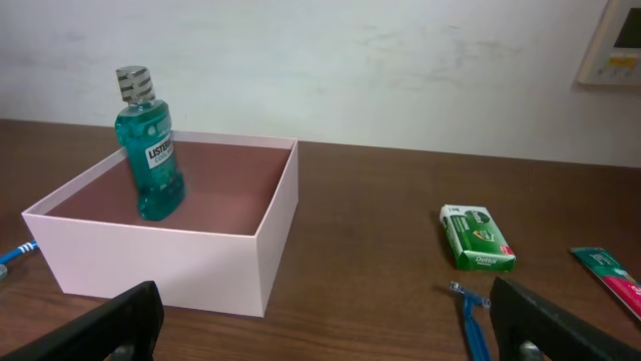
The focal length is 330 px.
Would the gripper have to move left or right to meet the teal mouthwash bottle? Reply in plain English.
To reach the teal mouthwash bottle, the hand has to go left.
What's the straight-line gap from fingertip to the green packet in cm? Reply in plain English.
The gap between the jaw tips and the green packet is about 30.0 centimeters.
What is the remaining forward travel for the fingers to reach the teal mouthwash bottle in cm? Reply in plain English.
Along the tool axis, the teal mouthwash bottle sits beyond the tool tip by 26.2 centimeters.
